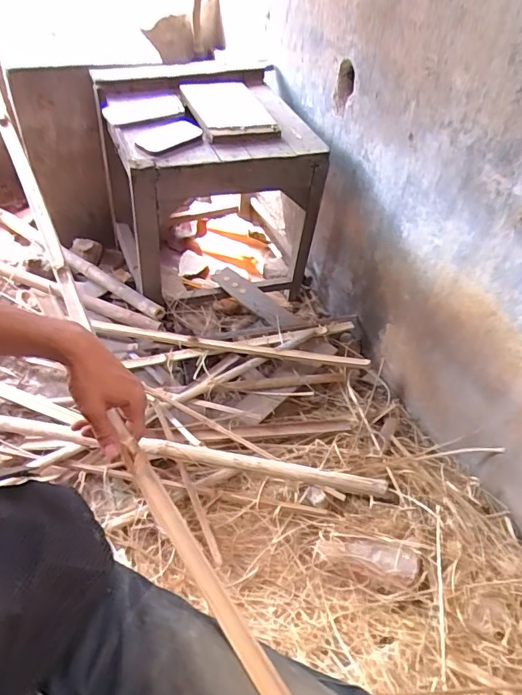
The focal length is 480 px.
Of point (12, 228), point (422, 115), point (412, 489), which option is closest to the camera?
point (422, 115)

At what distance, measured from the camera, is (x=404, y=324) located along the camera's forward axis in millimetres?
1041

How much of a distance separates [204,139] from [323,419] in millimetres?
668

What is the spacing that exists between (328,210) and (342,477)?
0.697m

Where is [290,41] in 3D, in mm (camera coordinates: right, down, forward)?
(78, -801, 1252)

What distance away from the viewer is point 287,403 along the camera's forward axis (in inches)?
43.00

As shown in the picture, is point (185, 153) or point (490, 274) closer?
point (490, 274)

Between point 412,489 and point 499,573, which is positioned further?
point 412,489

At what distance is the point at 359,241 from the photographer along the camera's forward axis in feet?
3.659

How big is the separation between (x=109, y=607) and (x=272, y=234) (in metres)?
1.169

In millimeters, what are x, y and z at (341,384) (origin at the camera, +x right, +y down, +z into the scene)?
(183, 84, 1091)

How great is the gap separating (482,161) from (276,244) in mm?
761

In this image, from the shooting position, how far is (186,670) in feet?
1.342

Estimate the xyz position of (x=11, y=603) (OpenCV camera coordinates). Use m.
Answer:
(-0.184, 0.189, 0.352)

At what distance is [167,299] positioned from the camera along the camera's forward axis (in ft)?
4.063

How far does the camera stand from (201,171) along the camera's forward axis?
96.1 cm

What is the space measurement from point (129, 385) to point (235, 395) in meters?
0.558

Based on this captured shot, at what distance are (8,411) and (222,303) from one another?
58.2 centimetres

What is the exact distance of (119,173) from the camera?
123.7cm

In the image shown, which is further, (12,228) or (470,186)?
(12,228)

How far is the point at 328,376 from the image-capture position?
1.094m

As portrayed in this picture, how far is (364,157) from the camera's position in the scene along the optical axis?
1.013 meters

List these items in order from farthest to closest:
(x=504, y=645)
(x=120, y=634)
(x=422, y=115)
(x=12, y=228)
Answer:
(x=12, y=228), (x=422, y=115), (x=504, y=645), (x=120, y=634)
